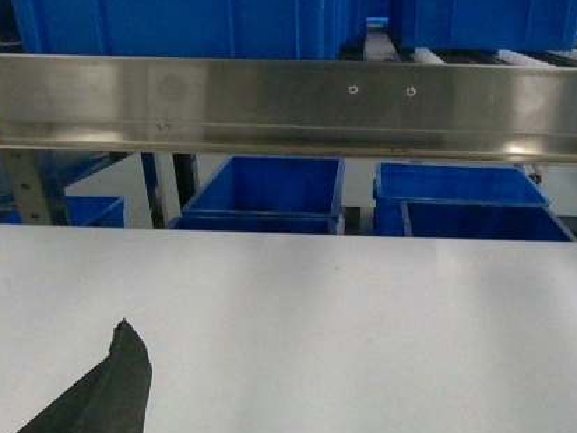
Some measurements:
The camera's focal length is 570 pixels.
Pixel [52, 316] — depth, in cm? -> 52.1cm
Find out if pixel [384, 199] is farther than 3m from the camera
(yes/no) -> no
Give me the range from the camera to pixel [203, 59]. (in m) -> 0.569m
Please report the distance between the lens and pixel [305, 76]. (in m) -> 0.563m
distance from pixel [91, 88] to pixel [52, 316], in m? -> 0.236m
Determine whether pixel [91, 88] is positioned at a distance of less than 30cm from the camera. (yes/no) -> no
